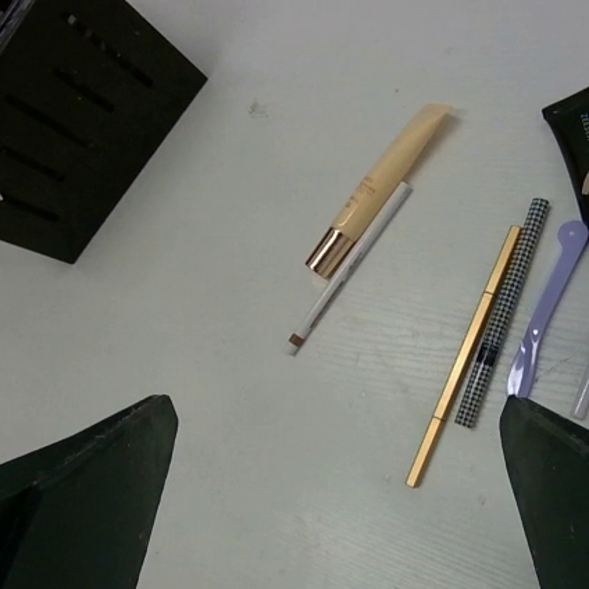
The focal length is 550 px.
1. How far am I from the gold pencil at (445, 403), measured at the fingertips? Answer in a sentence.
The Euclidean distance from the gripper fingertips to the gold pencil at (445, 403) is 15.6 centimeters.
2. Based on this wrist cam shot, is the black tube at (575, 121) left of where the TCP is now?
No
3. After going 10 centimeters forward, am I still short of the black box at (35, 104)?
Yes
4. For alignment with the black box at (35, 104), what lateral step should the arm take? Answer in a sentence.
Laterally, the black box at (35, 104) lies away from the gripper tips by 19.5 centimeters to the left.
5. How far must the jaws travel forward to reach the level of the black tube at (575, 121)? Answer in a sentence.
Along the tool axis, the black tube at (575, 121) sits beyond the tool tip by 18.8 centimeters.
